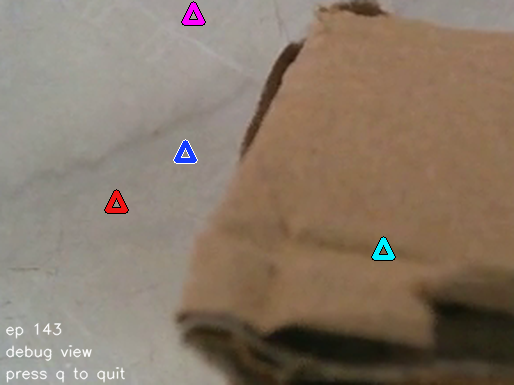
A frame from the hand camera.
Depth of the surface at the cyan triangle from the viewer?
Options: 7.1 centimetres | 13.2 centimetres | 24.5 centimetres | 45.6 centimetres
7.1 centimetres
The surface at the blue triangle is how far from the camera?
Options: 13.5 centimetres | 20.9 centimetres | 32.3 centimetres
13.5 centimetres
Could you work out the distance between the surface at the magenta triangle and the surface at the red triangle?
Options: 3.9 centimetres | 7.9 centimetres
3.9 centimetres
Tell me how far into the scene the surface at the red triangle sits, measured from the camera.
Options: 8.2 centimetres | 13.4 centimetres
13.4 centimetres
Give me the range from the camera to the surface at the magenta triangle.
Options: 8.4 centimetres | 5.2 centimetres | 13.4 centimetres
13.4 centimetres
